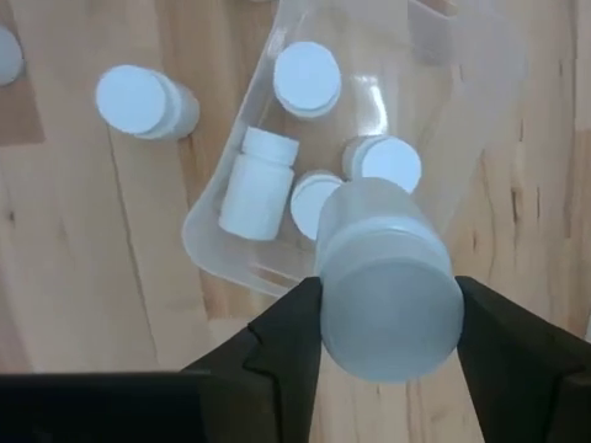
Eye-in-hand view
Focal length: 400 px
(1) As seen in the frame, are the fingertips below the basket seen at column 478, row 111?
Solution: Yes.
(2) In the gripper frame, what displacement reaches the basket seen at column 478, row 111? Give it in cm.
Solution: It's 8.7 cm to the right, 3.0 cm up and 22.2 cm forward.
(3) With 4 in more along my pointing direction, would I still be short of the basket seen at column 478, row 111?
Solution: yes
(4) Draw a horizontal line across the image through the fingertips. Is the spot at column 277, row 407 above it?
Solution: No.
